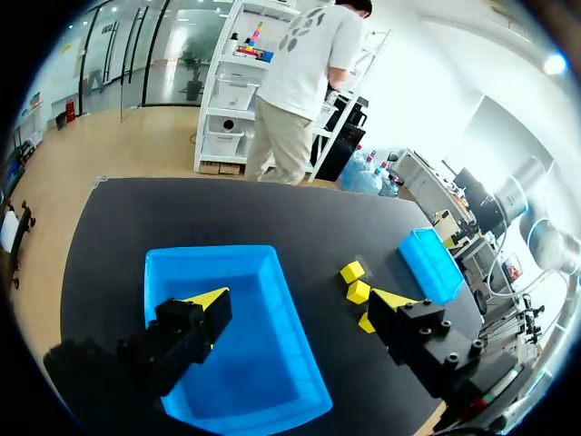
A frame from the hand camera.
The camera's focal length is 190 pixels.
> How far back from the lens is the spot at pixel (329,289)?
I'd estimate 32.7 cm.
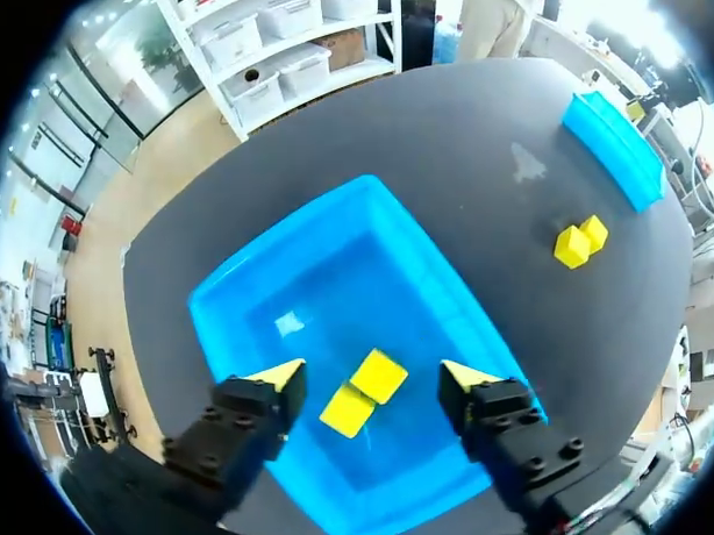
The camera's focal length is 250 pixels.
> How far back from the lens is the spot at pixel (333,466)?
I'd estimate 16.5 cm.
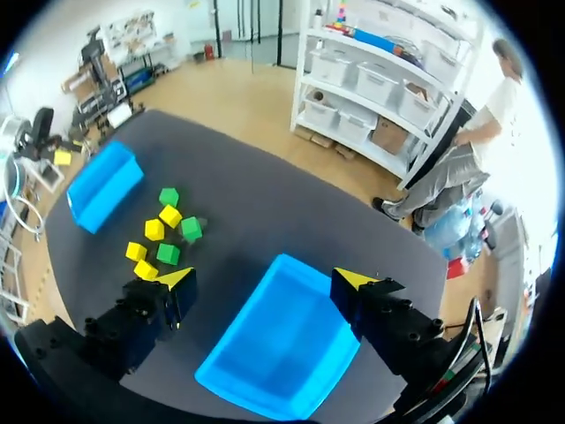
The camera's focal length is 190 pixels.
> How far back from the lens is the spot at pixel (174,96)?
I'd estimate 209.9 cm.
